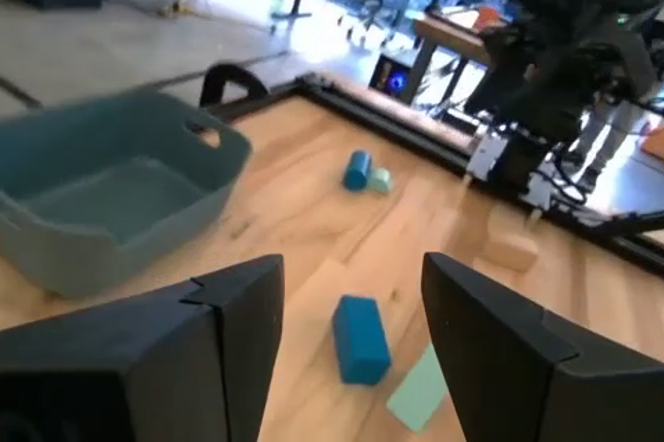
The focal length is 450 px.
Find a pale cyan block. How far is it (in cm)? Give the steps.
Pixel: (420, 389)
Endpoints: (405, 375), (440, 402)
Apparent span = sqrt((440 - 405)^2 + (402 - 375)^2) = 44 px
Physical span: about 3.0 cm
Depth = focal length * physical span / apparent span = 450 * 3.0 / 44 = 30.7 cm
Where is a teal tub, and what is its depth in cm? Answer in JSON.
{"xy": [93, 203], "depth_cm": 39.9}
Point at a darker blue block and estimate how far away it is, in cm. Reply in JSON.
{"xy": [359, 335], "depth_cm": 33.0}
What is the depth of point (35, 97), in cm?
205.9
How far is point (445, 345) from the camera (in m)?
0.090
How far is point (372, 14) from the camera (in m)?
4.351
